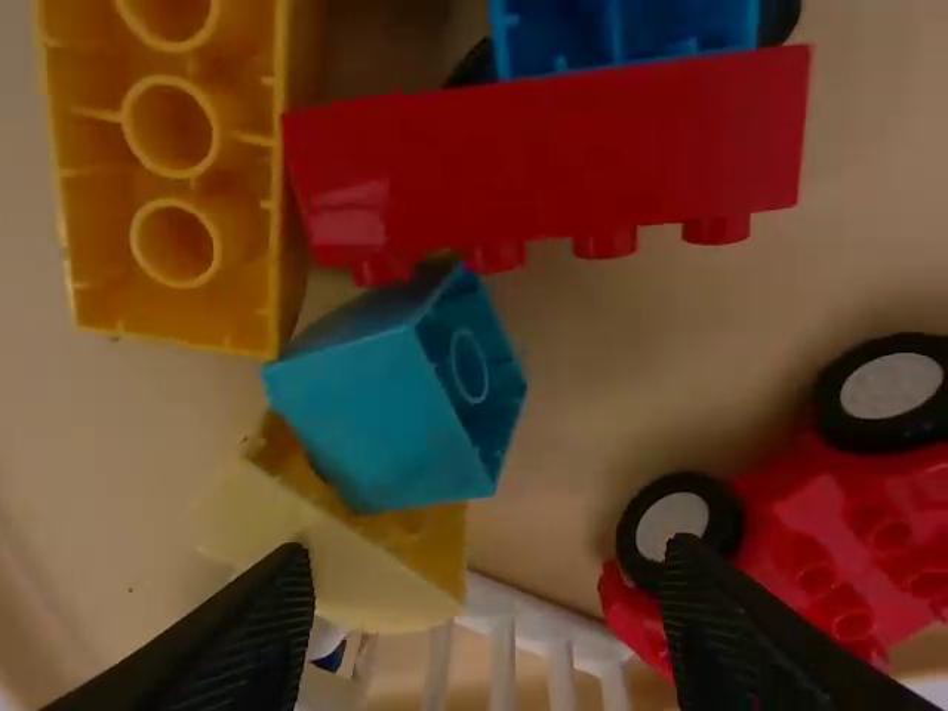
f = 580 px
Prompt: Could you check if the yellow block at (390, 569) is to the left or right of the red block at (587, 156) in this image?
Response: left

Prompt: To drag the yellow block at (390, 569) across to the red block at (587, 156), does it go up or down in the image?
Response: up

